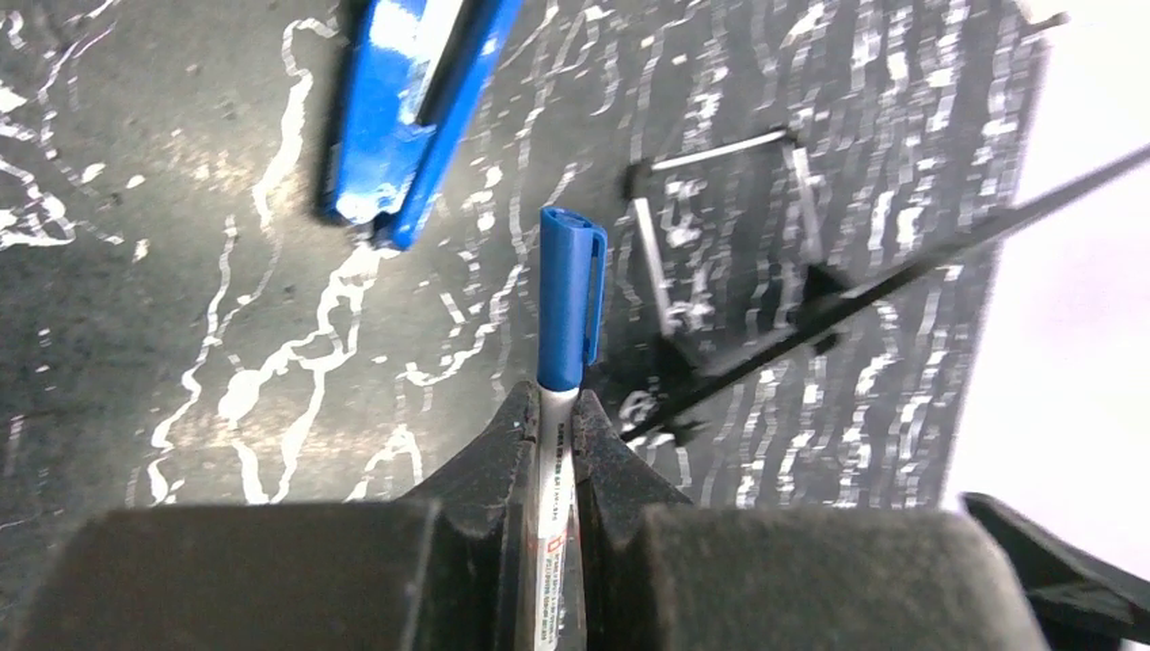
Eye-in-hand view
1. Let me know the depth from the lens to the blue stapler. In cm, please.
23.1 cm.
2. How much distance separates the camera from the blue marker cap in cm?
12.2 cm.
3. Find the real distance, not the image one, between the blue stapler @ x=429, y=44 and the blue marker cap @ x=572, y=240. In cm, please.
15.4 cm.
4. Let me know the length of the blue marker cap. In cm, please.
4.0 cm.
